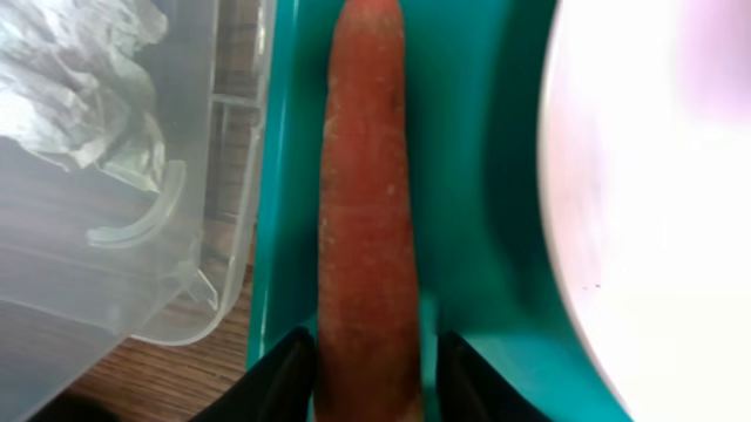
How far are the pincers' tips from the carrot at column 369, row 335?
2.1 cm.
Exercise: find the lateral displacement from the fingertips to the teal tray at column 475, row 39.
[A] 2.3 cm to the right
[B] 2.3 cm to the left
A
Operator here: in the gripper camera, should I jog up or down to aim at the teal tray?
[A] down
[B] up
B
